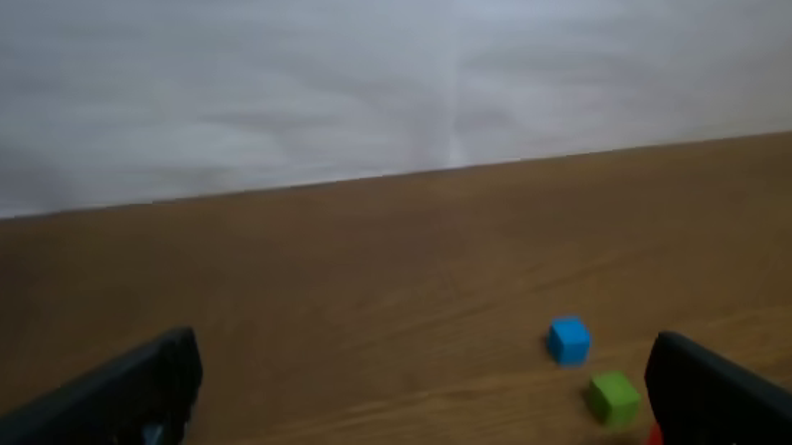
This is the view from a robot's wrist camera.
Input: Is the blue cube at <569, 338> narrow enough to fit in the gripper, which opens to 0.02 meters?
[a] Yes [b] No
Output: [b]
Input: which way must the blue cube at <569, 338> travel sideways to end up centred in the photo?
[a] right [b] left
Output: [b]
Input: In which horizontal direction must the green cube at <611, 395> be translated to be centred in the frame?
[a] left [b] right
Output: [a]
